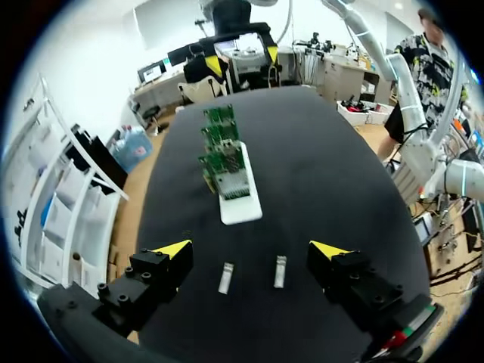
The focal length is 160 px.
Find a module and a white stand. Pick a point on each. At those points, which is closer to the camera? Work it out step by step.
Module: pixel (224, 165), depth ≈ 23.1 cm
White stand: pixel (243, 209), depth ≈ 31.9 cm
Comparison: 23.1 < 31.9
Closer to the camera: module
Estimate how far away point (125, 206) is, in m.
1.296
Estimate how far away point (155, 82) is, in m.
1.779
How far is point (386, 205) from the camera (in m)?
0.273
